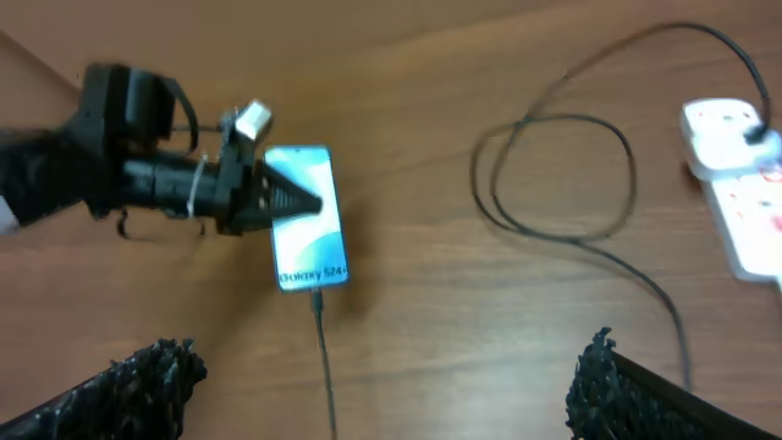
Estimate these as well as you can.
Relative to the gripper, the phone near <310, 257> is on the left.
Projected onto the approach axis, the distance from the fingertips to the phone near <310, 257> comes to 28.7 centimeters.
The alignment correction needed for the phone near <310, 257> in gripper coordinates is 8.1 centimeters to the left and 13.7 centimeters down.
